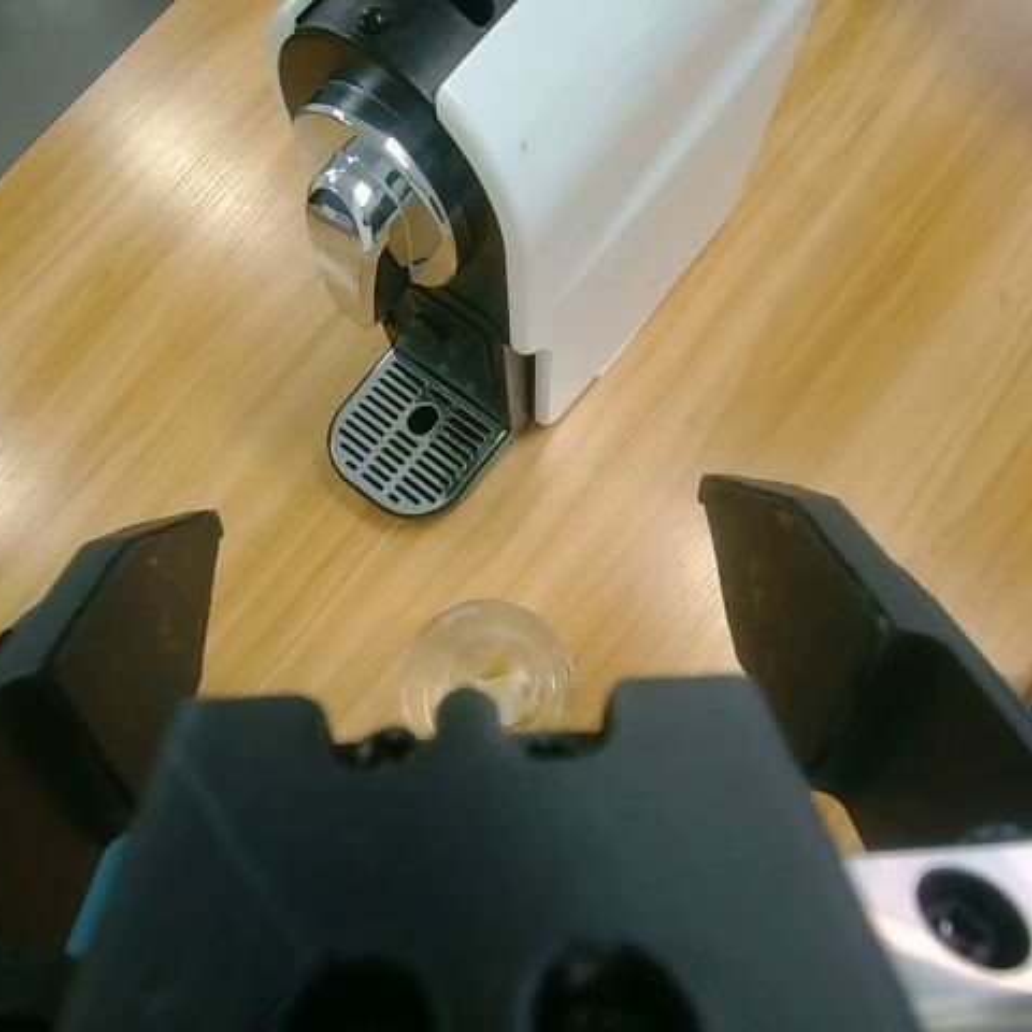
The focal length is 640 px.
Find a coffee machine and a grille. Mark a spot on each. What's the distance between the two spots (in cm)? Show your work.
Coffee machine: at (523, 162), depth ≈ 17.0 cm
Grille: at (413, 441), depth ≈ 34.5 cm
Offset in the image plane ≈ 6.1 cm
Depth offset = 34.5 - 17.0 = 17.5 cm
Straight-line distance = √(offset in the image plane² + depth offset²) = √(6.1² + 17.5²) = 18.5 cm
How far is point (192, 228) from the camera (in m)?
0.415
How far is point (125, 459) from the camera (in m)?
0.387
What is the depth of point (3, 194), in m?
0.437
